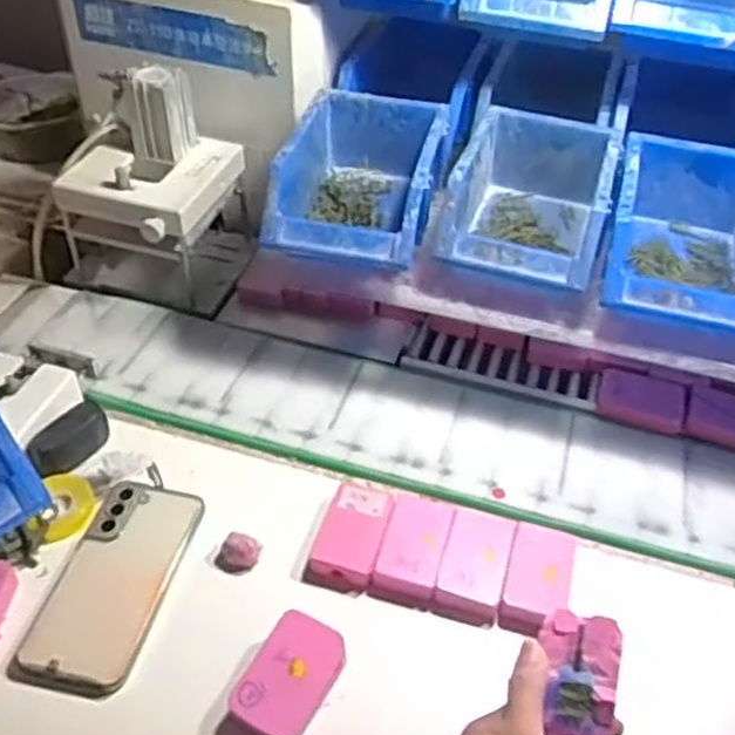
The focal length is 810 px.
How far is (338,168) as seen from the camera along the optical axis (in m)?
0.74

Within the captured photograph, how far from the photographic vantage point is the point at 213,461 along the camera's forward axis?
2.140 ft

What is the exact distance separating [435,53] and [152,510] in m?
0.67

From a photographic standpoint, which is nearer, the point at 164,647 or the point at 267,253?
the point at 164,647

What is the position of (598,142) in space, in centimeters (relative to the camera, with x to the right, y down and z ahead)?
(19.8, -19.3, 67.4)

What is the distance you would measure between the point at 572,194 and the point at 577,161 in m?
0.03

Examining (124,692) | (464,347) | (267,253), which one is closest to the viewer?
(124,692)

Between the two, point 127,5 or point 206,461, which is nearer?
point 206,461

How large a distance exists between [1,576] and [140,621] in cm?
9.9

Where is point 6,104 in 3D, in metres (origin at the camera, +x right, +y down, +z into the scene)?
(-0.442, -0.322, 1.000)

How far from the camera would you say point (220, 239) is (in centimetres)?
85.6

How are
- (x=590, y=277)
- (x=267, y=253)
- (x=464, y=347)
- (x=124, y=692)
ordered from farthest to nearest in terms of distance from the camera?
1. (x=464, y=347)
2. (x=267, y=253)
3. (x=590, y=277)
4. (x=124, y=692)

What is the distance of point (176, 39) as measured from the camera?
75.4cm

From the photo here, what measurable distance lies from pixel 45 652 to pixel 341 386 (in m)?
0.29

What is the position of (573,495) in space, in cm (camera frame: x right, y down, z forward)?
(15.6, 9.6, 60.8)

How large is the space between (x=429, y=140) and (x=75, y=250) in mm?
363

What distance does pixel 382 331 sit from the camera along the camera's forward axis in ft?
2.51

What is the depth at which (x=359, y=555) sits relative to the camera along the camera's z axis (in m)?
0.57

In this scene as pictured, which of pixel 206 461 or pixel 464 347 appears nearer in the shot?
pixel 206 461

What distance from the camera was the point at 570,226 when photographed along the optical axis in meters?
0.69

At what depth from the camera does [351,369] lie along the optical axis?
2.339 feet

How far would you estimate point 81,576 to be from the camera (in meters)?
0.57

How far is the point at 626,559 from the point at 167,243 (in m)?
0.47
